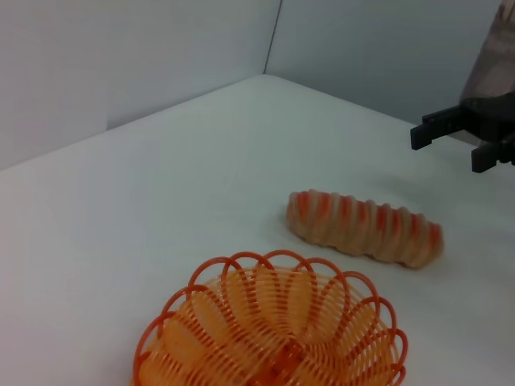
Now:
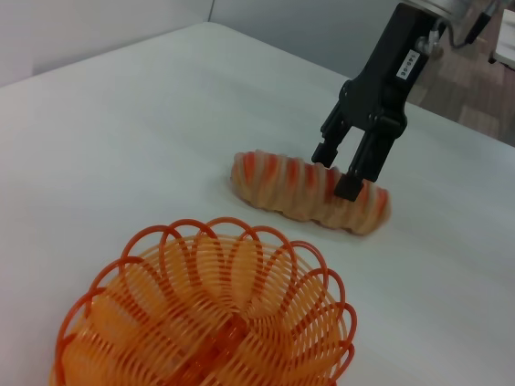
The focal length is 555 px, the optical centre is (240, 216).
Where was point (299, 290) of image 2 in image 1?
[353, 318]
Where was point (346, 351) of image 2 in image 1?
[398, 373]
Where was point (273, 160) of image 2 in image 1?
[326, 198]
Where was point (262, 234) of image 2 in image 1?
[316, 265]
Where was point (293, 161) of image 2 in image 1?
[345, 199]
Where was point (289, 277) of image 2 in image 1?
[342, 306]
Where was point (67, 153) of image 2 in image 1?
[137, 197]
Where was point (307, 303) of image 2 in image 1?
[360, 330]
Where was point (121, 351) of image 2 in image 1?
[189, 370]
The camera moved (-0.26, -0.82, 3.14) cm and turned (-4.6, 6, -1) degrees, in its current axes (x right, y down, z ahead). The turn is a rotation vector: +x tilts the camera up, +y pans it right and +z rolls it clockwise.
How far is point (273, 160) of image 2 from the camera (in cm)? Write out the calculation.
In image 1: (326, 198)
Lens distortion: small
With the camera's turn undone = (326, 198) rotated by (4.6, -6, 1) degrees = (268, 155)
Parallax in x = 268 − 273 = -5 px, too small to triangulate
Estimated depth ≈ 45.5 cm
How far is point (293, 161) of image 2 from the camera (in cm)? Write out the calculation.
In image 1: (345, 199)
Lens distortion: small
With the camera's turn undone = (345, 199) rotated by (4.6, -6, 1) degrees = (287, 156)
Parallax in x = 287 − 293 = -6 px, too small to triangulate
Estimated depth ≈ 46.2 cm
